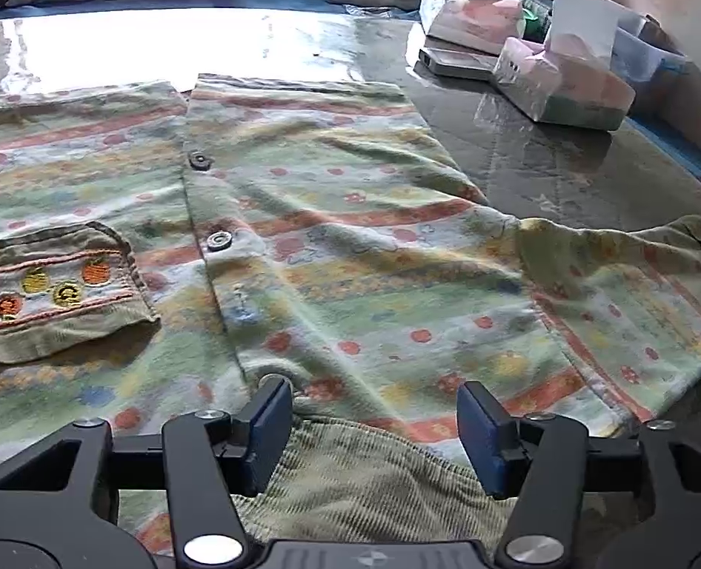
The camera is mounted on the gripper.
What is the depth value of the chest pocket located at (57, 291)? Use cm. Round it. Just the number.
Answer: 22
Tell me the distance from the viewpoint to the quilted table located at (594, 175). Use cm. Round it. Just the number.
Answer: 43
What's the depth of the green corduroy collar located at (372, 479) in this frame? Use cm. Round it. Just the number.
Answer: 18
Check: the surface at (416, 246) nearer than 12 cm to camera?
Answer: No.
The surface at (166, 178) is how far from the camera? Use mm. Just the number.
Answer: 295
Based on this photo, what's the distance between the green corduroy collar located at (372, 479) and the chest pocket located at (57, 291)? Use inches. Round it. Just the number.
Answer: 6
